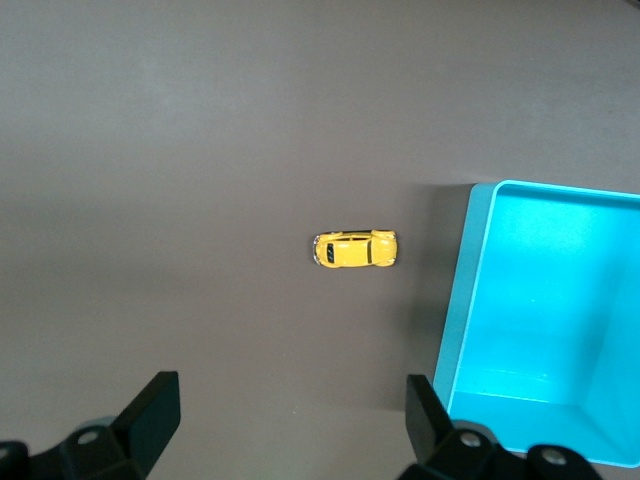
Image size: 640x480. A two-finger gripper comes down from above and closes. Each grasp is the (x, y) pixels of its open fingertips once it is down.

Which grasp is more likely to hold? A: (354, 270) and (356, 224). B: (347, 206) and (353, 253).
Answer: A

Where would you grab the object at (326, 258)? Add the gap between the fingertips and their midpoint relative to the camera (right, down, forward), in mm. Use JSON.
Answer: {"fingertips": [[354, 224], [355, 269]], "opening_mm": 62, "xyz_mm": [44, 8, 518]}

